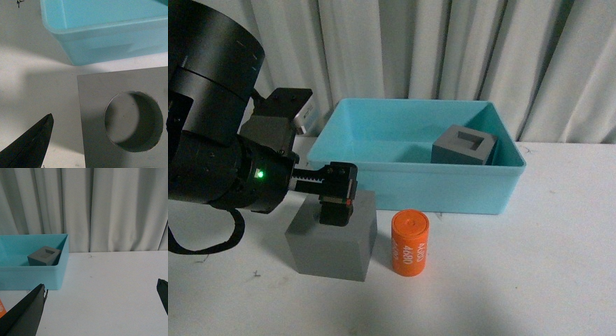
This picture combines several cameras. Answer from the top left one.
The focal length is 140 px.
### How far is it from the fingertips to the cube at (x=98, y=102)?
~2.0 cm.

